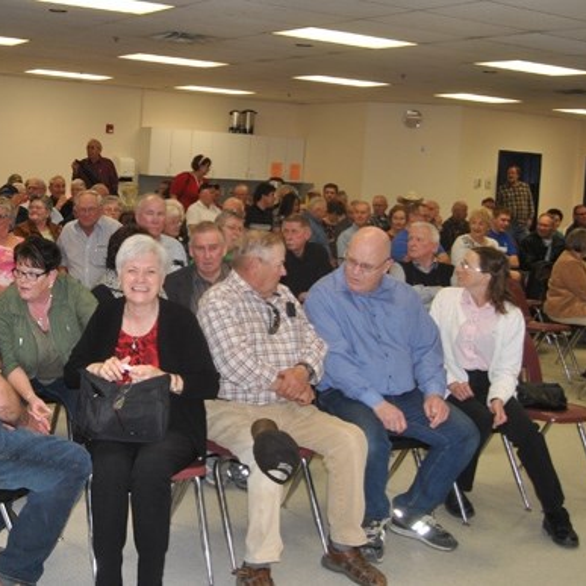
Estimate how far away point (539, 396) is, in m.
5.13
